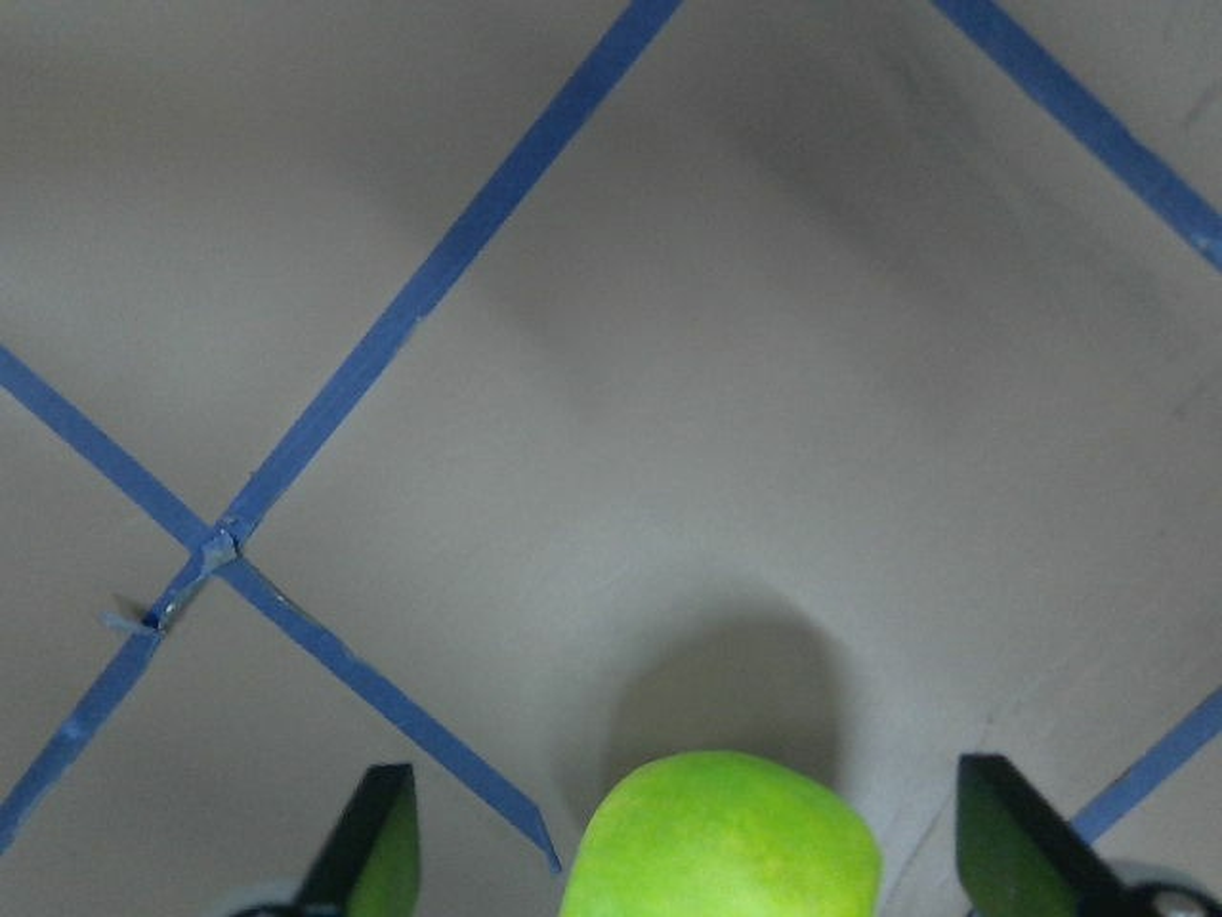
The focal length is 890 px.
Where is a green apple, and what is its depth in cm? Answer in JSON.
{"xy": [707, 831], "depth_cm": 21.4}
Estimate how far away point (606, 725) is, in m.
0.256
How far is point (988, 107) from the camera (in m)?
0.218
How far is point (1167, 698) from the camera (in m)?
0.239
